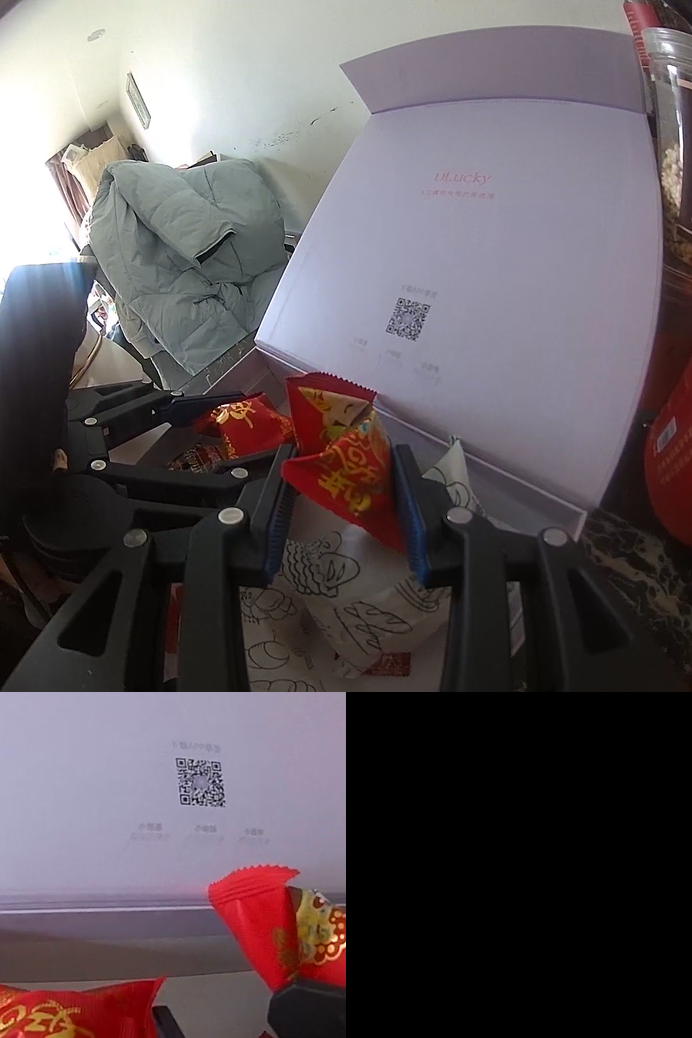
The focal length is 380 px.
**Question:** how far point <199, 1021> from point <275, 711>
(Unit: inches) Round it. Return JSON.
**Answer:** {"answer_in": 6}

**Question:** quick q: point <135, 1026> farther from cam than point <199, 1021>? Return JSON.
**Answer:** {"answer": false}

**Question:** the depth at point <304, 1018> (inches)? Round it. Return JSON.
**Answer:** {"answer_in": 4}

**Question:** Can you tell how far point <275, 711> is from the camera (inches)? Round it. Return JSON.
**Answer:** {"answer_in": 7}

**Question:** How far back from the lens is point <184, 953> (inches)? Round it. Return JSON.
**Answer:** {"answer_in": 6}

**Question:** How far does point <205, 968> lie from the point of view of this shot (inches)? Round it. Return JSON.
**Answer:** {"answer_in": 7}

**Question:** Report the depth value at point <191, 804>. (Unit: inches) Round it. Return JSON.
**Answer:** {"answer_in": 6}

